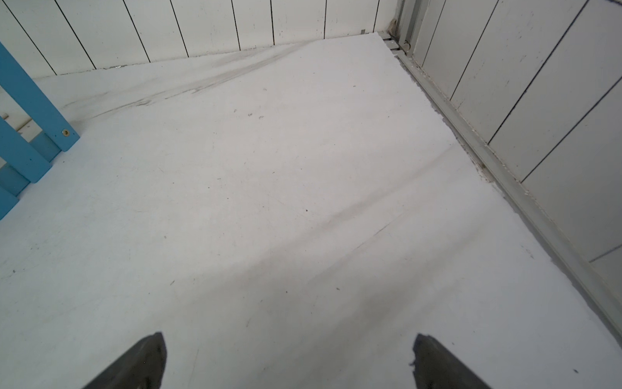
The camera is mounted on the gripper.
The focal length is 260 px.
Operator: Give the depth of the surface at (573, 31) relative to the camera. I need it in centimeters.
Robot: Approximately 23.4 centimeters.
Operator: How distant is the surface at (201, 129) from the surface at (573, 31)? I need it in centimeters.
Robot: Approximately 32.9 centimeters.
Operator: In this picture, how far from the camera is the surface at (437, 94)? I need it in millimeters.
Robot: Approximately 350 millimeters.
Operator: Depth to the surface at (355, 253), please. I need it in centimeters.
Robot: Approximately 18.0 centimeters.
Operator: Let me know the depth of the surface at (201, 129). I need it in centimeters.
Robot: Approximately 25.6 centimeters.
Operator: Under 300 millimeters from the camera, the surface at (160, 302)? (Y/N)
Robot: Y.
